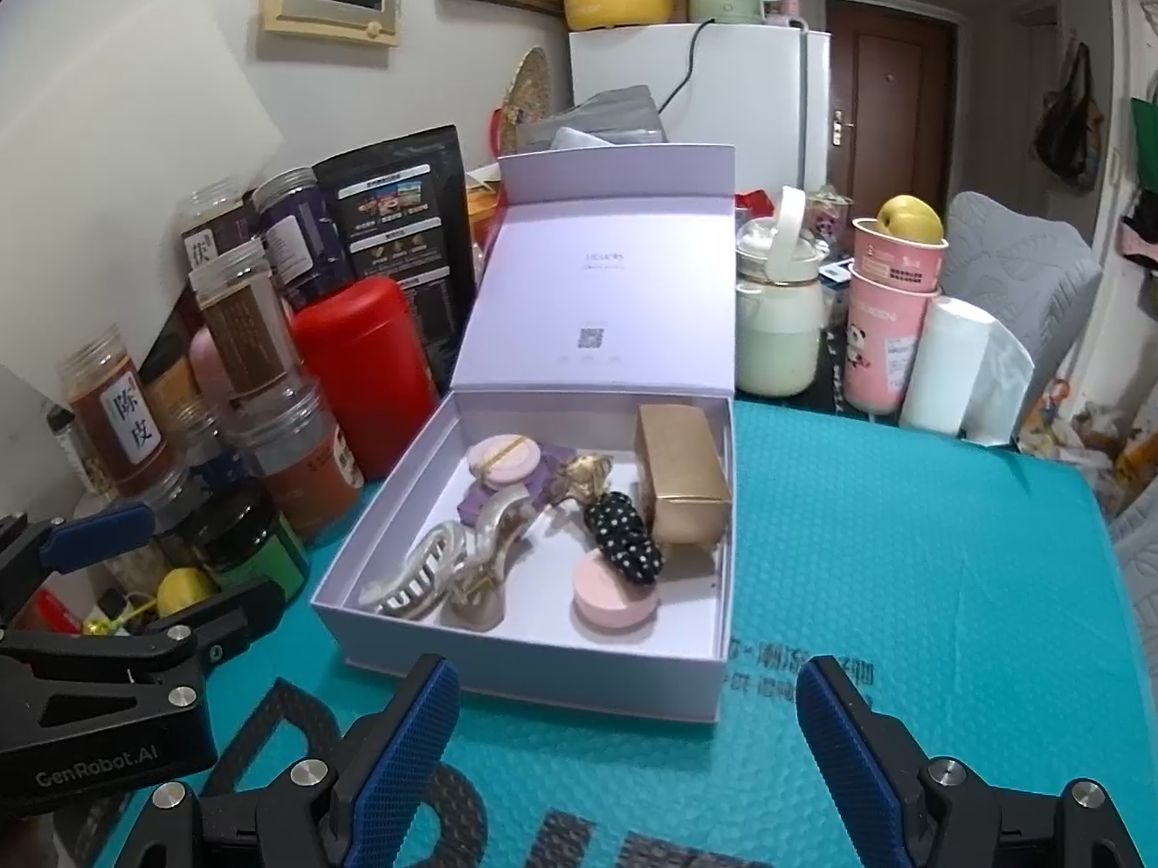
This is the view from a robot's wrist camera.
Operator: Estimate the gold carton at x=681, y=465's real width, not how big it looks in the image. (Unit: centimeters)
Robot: 4.8
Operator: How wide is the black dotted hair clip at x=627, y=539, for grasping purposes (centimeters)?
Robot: 3.0
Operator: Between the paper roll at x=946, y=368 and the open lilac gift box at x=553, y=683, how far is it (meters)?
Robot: 0.401
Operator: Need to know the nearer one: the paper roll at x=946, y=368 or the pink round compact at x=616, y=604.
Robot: pink round compact
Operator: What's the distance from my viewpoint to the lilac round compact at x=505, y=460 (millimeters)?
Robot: 380
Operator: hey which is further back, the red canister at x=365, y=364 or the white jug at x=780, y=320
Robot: white jug
